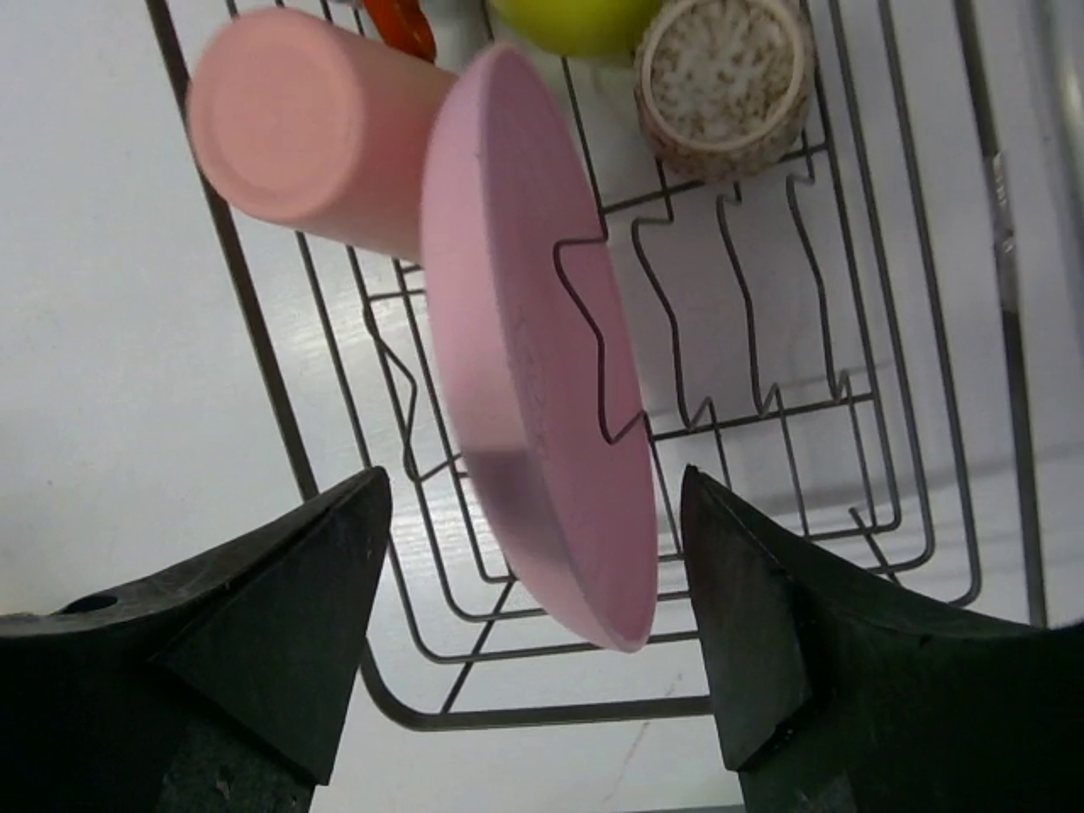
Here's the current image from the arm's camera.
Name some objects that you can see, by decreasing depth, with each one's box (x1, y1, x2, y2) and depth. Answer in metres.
- black wire dish rack: [203, 0, 1047, 730]; 0.319 m
- patterned ceramic cup: [635, 0, 815, 181]; 0.251 m
- pink cup: [188, 8, 456, 261]; 0.194 m

